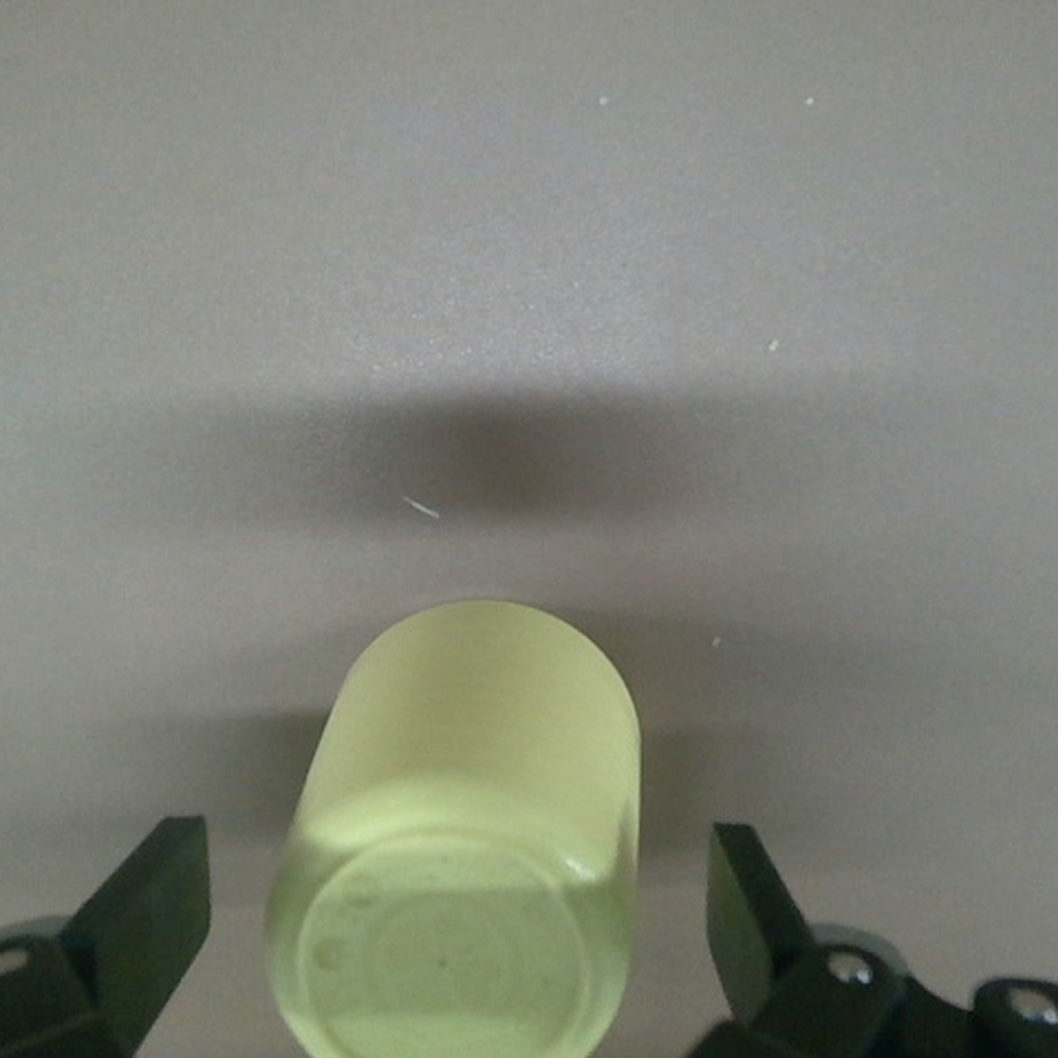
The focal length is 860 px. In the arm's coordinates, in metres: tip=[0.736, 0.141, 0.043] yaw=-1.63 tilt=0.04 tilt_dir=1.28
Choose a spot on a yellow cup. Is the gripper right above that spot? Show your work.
Yellow cup: pixel (452, 904)
Spot straight below the gripper: (467, 842)
Offset right in the image ≈ 0.002 m
Offset up in the image ≈ 0.010 m, after correcting for the viewing angle (in raw pixels, the point is below the landing spot)
Image right, in the arm's axes = (cos(yaw), sin(yaw)) = (cos(-1.63), sin(-1.63)) = (-0.059, -0.998)
Image up, in the arm's axes = (-sin(yaw), cos(yaw)) = (0.998, -0.059)
Move = offset right * image right + offset up * image up = 0.002 * (-0.059, -0.998) + 0.010 * (0.998, -0.059) = (0.010, -0.003) m
Goal = tip + move = (0.736, 0.141) + (0.010, -0.003) = (0.746, 0.138) m
Length of the move = sqrt(0.010^2 + (-0.003)^2) = 0.010 m
Lined up (within 0.02 m)? 0.010 < 0.02, so yes
